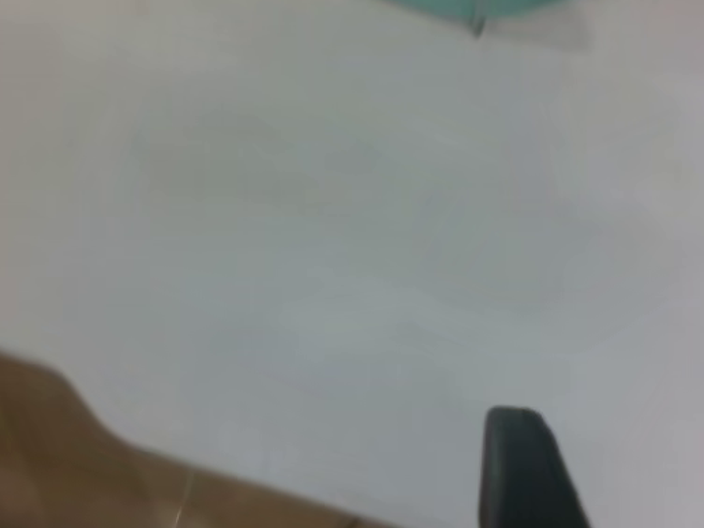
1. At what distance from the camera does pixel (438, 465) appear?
Roughly 40.5cm from the viewpoint.
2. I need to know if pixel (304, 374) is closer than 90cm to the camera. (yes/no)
yes
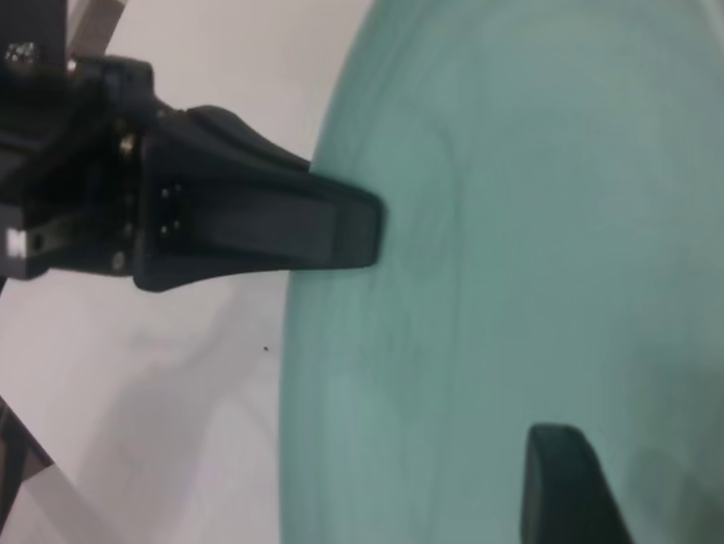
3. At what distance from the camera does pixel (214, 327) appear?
Roughly 53.9cm from the viewpoint.
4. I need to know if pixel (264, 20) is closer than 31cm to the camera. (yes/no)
no
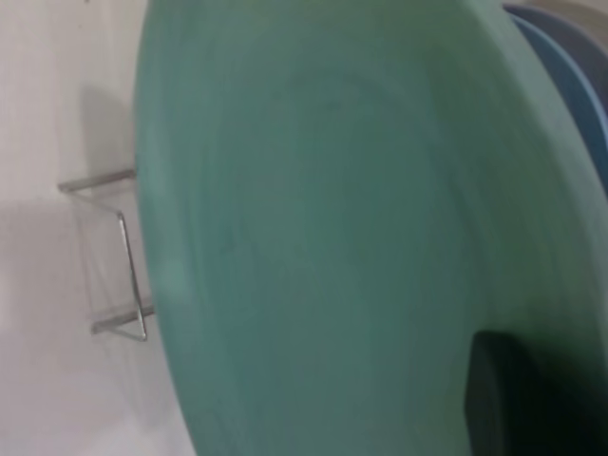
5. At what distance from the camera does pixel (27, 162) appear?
Roughly 32.9cm from the viewpoint.
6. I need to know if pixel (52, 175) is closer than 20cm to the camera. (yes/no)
no
